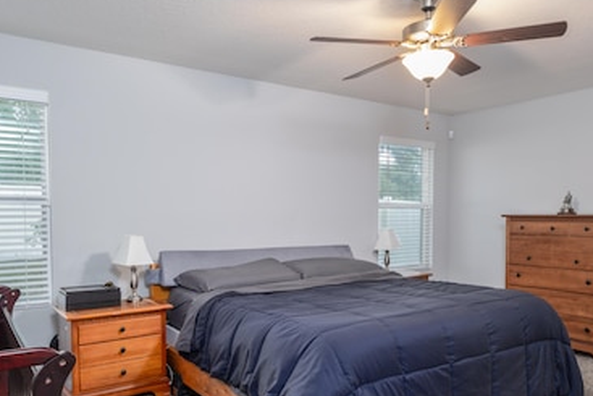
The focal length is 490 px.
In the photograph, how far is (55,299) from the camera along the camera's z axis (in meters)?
3.27

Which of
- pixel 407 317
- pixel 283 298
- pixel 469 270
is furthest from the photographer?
pixel 469 270

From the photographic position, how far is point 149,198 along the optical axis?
369 centimetres

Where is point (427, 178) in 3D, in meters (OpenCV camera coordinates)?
(1.49, -0.20, 5.56)

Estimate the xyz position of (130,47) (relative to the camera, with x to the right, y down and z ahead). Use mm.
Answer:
(-1139, -1014, 3453)

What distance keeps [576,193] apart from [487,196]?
0.93 meters

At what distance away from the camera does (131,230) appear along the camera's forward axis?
3607 mm

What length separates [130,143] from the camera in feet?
11.9

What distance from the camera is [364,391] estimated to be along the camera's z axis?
2.03 meters

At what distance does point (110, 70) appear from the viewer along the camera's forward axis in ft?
11.8

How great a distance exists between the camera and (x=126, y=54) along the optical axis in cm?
360

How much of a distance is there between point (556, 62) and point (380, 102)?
1.73 metres

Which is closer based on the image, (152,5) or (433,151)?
(152,5)

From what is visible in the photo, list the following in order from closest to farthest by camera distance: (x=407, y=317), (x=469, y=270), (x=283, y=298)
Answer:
(x=407, y=317) → (x=283, y=298) → (x=469, y=270)

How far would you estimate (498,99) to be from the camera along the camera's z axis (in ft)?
16.0

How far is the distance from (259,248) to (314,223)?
2.17ft

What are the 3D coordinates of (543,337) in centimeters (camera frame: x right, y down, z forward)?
(145, 82, 279)

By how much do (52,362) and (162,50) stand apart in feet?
9.61

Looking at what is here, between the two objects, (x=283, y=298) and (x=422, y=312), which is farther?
(x=283, y=298)

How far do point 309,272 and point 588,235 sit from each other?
2.29m

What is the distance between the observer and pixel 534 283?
435 centimetres

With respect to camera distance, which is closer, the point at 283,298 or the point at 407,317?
the point at 407,317

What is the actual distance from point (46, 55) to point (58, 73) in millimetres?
129
